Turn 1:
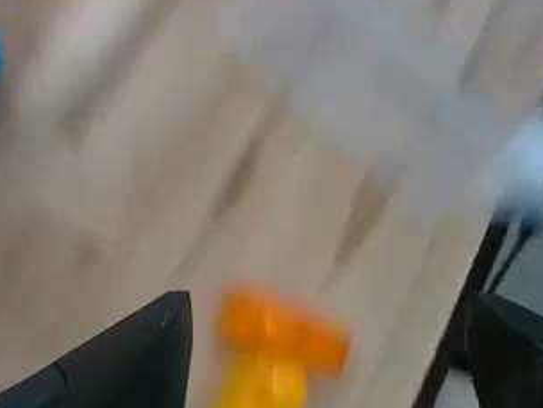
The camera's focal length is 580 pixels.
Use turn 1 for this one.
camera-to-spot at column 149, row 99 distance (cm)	35.0
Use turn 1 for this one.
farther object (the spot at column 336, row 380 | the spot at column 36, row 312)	spot at column 336, row 380
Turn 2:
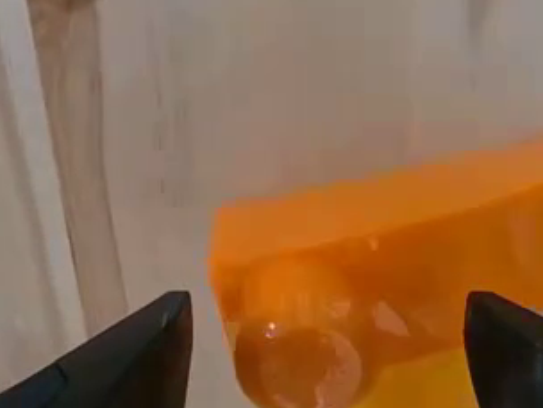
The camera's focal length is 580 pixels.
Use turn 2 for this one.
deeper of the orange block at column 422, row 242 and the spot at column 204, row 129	spot at column 204, row 129
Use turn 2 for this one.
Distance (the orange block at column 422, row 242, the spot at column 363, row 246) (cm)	1.3
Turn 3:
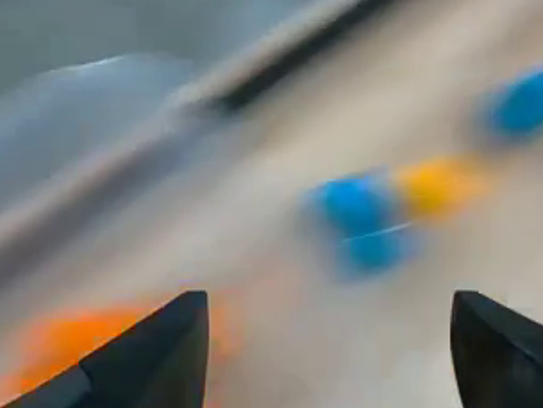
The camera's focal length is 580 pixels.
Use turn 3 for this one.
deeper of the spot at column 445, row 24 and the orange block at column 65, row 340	spot at column 445, row 24
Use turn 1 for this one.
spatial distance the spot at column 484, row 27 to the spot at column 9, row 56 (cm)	36.4
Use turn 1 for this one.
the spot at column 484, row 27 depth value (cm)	47.9
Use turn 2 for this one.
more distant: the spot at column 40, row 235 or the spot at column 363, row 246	spot at column 40, row 235
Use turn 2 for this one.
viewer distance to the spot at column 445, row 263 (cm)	11.6
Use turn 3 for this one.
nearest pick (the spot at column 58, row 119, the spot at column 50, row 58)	spot at column 58, row 119
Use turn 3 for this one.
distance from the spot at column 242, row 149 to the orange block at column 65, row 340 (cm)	17.2
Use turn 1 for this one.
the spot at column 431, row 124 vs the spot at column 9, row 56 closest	spot at column 9, row 56
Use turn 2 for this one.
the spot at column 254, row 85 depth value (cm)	14.0
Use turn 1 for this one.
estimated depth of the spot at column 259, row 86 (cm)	38.4
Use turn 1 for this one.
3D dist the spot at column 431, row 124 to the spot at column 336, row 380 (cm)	20.7
